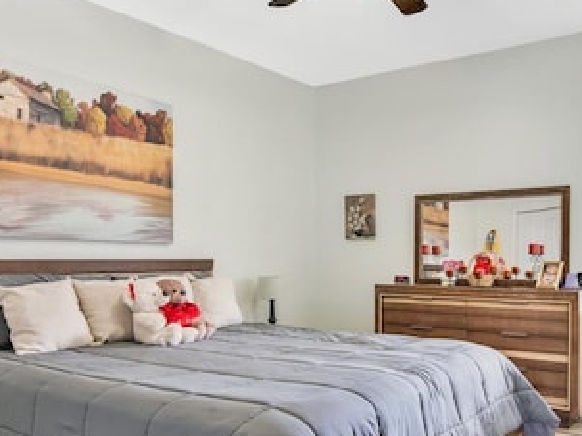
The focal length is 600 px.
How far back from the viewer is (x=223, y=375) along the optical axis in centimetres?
242

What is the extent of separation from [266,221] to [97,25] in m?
2.12

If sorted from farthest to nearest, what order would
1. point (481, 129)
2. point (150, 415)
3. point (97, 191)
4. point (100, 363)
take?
point (481, 129) → point (97, 191) → point (100, 363) → point (150, 415)

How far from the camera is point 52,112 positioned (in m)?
3.72

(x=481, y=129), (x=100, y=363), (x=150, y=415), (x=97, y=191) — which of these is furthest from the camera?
(x=481, y=129)

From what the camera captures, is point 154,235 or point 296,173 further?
point 296,173

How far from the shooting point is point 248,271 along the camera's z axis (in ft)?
16.8

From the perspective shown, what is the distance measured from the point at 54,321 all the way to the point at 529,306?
3.04 m

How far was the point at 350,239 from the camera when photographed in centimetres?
558

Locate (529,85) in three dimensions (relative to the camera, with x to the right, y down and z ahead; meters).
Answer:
(1.82, -1.01, 4.64)

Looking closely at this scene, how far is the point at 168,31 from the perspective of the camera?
4.48 meters

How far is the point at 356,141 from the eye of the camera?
5.61 m

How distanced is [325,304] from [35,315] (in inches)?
123

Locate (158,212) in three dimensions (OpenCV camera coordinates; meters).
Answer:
(-0.95, -0.04, 4.33)

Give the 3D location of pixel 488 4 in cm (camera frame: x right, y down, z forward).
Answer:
(127, -136, 390)

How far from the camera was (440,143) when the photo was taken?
16.7 feet

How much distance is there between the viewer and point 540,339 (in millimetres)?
4067

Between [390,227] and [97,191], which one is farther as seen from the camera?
[390,227]

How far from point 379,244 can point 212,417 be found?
370cm

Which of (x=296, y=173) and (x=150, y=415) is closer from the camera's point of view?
(x=150, y=415)

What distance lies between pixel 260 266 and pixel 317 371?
9.38 feet

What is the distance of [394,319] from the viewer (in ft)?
15.6

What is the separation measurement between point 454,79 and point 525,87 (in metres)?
0.59
